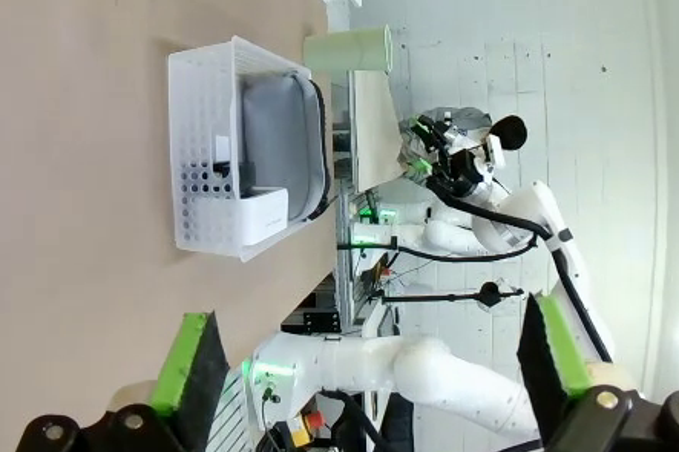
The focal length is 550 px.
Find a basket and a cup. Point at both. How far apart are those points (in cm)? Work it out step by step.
Basket: pixel (195, 141), depth ≈ 52.1 cm
Cup: pixel (351, 49), depth ≈ 98.9 cm
Offset across the image ≈ 24.9 cm
Depth offset = 98.9 - 52.1 = 46.8 cm
Distance = √(offset across the image² + depth offset²) = √(24.9² + 46.8²) = 53.0 cm
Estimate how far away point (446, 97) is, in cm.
407.1
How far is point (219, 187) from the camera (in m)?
0.516
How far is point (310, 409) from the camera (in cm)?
119.5
